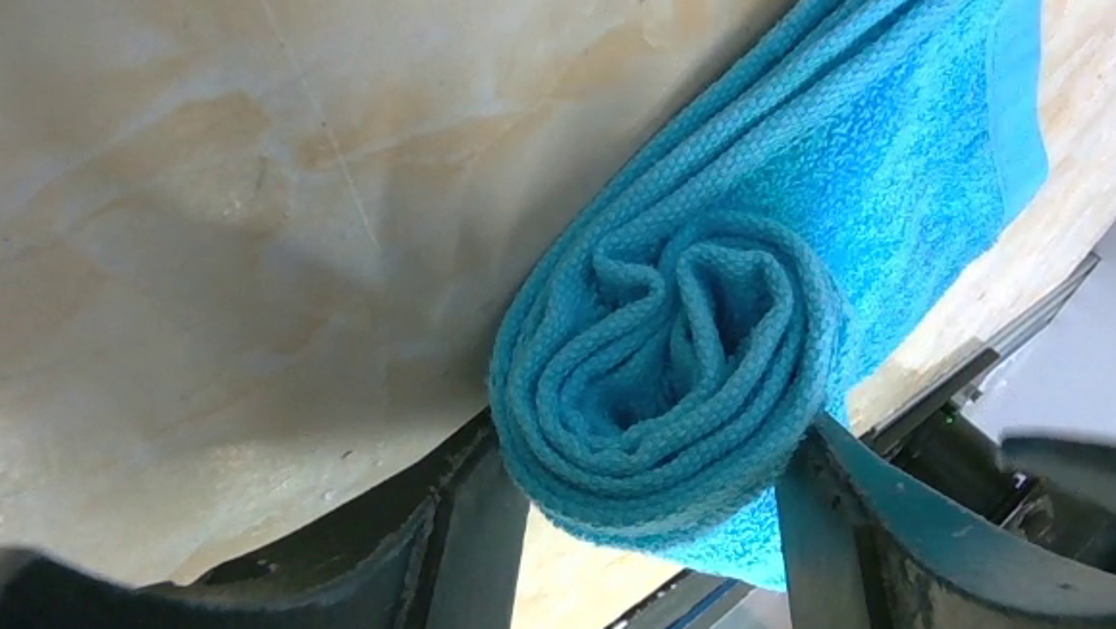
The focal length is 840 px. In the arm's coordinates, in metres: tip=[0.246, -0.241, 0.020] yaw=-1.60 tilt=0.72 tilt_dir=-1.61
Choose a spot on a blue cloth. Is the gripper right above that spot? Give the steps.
Blue cloth: pixel (731, 288)
Going straight down, the gripper lands at: (586, 353)
Gap right in the image: about 0.010 m
Gap up in the image: about 0.032 m
Image right, in the arm's axes = (cos(yaw), sin(yaw)) = (cos(-1.60), sin(-1.60)) = (-0.029, -1.000)
Image up, in the arm's axes = (-sin(yaw), cos(yaw)) = (1.000, -0.029)
Move = gap right * image right + gap up * image up = 0.010 * (-0.029, -1.000) + 0.032 * (1.000, -0.029) = (0.032, -0.011) m
Goal = tip + move = (0.246, -0.241) + (0.032, -0.011) = (0.278, -0.252) m
Distance to move = sqrt(0.032^2 + (-0.011)^2) = 0.034 m
Lined up (within 0.02 m)? 0.034 >= 0.02, so no
